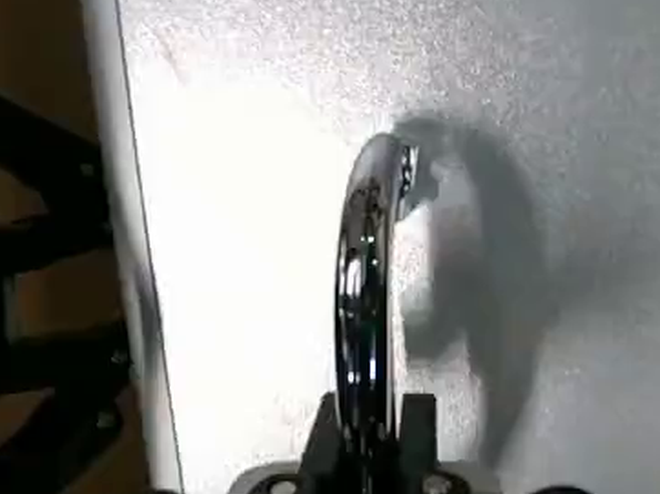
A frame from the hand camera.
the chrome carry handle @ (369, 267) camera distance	130 millimetres
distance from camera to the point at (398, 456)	127 millimetres
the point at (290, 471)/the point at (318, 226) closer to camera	The point at (290, 471)
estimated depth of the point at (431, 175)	169 millimetres
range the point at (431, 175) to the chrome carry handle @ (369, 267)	47 millimetres
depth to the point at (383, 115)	167 millimetres
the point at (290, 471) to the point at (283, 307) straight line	68 millimetres
